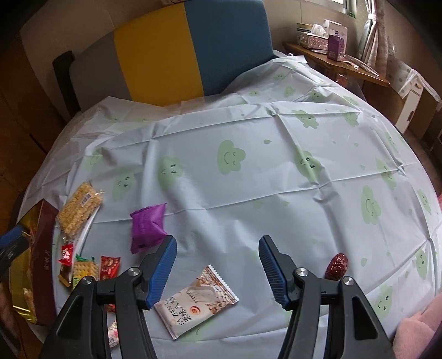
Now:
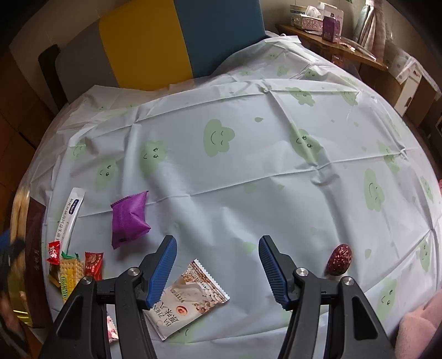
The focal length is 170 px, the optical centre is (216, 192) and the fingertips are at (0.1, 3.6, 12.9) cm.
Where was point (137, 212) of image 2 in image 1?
[157, 221]
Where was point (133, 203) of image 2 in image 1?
[153, 213]
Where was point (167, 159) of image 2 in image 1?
[184, 175]
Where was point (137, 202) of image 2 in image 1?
[157, 212]
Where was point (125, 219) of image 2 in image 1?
[146, 227]
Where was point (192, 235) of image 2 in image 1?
[207, 244]
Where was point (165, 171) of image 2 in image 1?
[182, 186]
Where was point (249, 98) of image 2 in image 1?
[259, 121]
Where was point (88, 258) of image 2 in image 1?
[104, 261]
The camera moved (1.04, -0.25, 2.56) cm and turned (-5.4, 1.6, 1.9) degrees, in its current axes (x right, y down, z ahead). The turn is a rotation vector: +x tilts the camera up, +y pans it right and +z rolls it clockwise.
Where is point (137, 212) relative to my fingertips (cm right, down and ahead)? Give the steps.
Same point in image 1: (157, 221)
Lens distortion: too large to triangulate
Estimated depth ≈ 17.5 cm
Right of the camera ≈ -8.9 cm
Down from the camera ≈ 2.2 cm
Offset = (right, down, depth) - fingertips = (-8.9, 2.2, 17.5) - (0.1, 3.6, 12.9) = (-9.0, -1.4, 4.6) cm
Between the fingers? no
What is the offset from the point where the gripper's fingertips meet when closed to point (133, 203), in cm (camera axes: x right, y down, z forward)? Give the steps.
Same point in image 1: (153, 213)
Lens distortion: too large to triangulate
Estimated depth ≈ 17.9 cm
Right of the camera ≈ -9.6 cm
Down from the camera ≈ 1.3 cm
Offset = (right, down, depth) - fingertips = (-9.6, 1.3, 17.9) - (0.1, 3.6, 12.9) = (-9.7, -2.3, 5.0) cm
Between the fingers? no
